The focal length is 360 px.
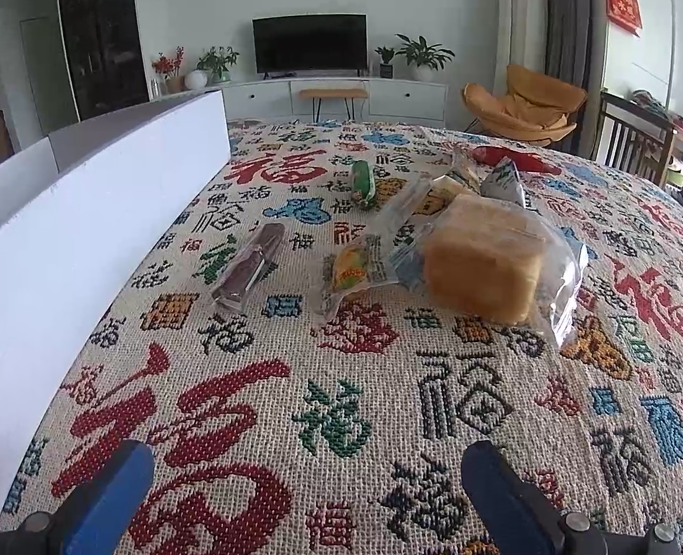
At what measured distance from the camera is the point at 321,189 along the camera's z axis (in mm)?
360

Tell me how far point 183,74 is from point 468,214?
123.04 inches

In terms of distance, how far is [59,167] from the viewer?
0.417 m

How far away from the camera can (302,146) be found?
19.27 inches

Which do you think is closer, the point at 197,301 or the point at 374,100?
the point at 197,301

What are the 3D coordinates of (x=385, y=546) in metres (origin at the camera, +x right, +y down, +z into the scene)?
(0.019, 0.098, 0.108)

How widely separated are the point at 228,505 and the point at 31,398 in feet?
0.407

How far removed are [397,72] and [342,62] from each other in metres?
0.422

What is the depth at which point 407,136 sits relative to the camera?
552mm

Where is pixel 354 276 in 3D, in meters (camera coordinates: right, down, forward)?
(0.007, 0.000, 0.198)

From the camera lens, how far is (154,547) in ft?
0.324

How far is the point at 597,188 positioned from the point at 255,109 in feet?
8.568

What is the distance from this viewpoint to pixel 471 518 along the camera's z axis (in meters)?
0.116

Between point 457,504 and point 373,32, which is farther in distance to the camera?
point 373,32

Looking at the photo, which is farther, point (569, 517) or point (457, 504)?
point (457, 504)

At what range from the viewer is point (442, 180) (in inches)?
10.57

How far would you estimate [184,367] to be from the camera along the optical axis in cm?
17.5

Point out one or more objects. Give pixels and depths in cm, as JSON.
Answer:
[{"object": "dark brown snack bar", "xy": [250, 266], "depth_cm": 22.4}, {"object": "grey-white pouch", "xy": [504, 181], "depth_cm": 33.2}, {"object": "bagged bread loaf", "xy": [484, 257], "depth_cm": 19.0}, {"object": "green packet", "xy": [363, 181], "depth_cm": 33.0}, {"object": "patterned cloth", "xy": [360, 405], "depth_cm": 16.1}, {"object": "long white open box", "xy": [23, 293], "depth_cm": 13.1}]
